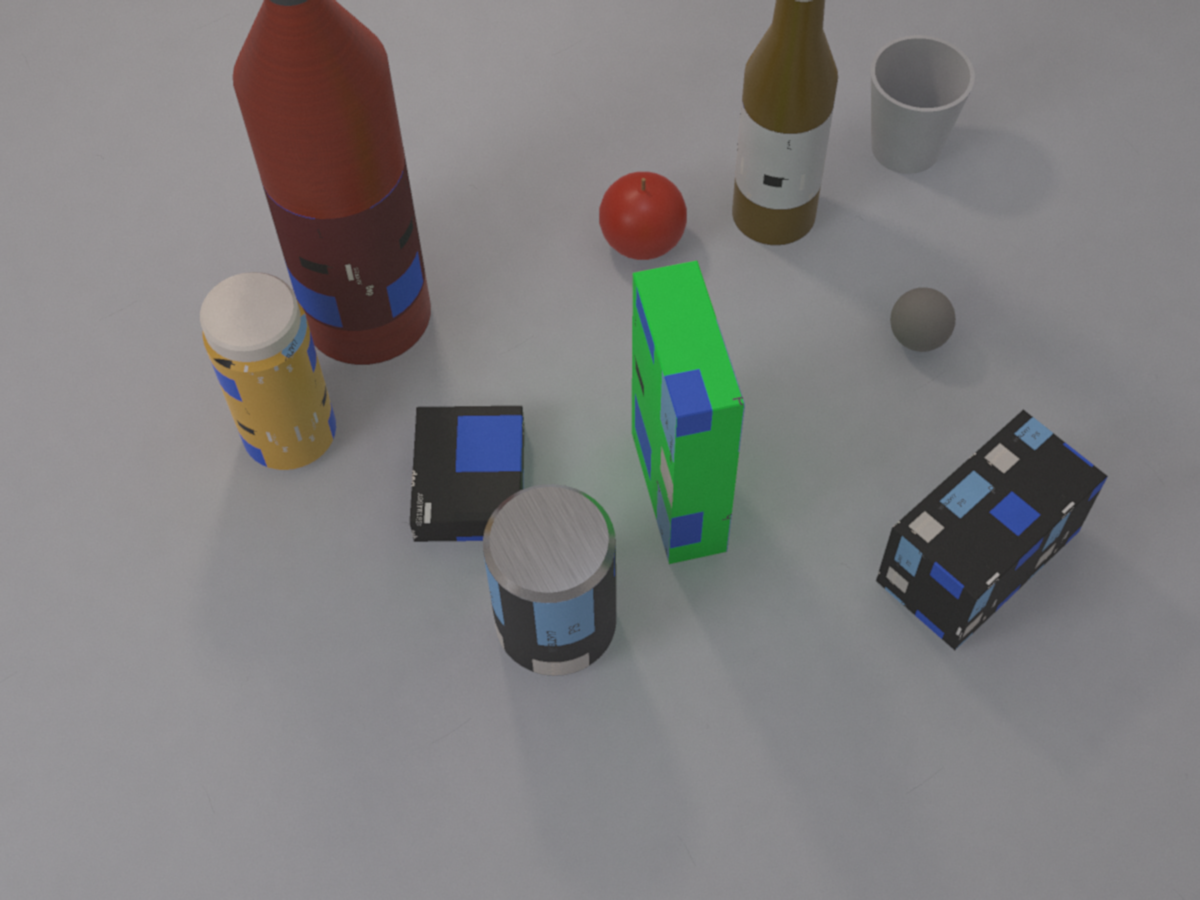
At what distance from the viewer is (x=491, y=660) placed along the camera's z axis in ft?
3.184

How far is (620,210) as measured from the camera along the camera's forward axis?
108.3cm

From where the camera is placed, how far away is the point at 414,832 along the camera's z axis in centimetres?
91.7

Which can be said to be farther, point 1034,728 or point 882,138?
point 882,138

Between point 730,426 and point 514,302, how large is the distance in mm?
281

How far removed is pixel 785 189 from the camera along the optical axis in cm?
107.7

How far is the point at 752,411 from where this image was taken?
105.9 cm

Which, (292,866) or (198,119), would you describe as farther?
(198,119)

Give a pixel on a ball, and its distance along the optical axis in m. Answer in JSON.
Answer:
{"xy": [923, 319], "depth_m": 1.048}

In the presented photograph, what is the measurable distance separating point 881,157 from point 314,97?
45.9 centimetres

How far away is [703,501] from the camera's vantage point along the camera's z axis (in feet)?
3.086

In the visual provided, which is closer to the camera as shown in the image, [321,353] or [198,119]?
[321,353]

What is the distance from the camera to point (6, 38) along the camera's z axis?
4.075 ft

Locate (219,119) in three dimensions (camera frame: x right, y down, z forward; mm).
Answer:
(-284, -246, 1197)

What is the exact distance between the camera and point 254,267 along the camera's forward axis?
1.125 m

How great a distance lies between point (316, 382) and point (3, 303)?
27.6cm

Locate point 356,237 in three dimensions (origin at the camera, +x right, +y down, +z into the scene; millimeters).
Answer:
(-147, -128, 968)

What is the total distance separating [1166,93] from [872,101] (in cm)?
24.4
